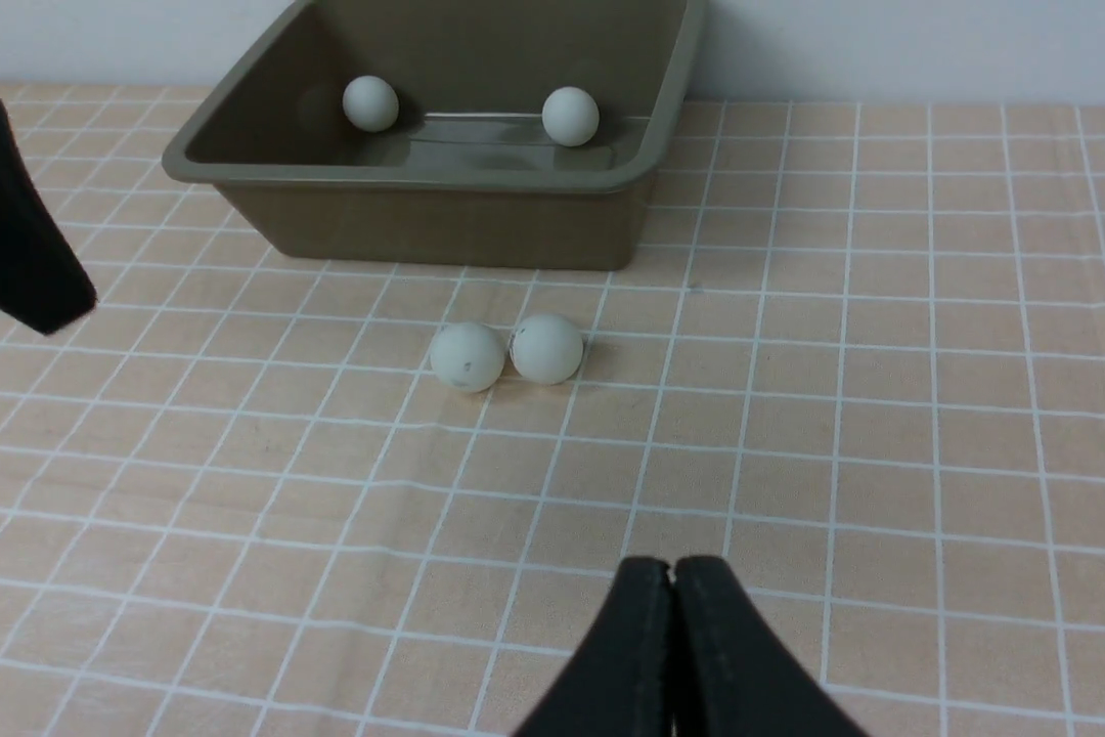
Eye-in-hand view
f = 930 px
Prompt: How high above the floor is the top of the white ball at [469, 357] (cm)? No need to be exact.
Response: It reaches 4 cm.

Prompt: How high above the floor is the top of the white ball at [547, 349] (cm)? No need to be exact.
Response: Its top is 4 cm up.

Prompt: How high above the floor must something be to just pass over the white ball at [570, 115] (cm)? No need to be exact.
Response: It reaches 4 cm.

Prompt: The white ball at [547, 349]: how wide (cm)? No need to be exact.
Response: Something like 4 cm.

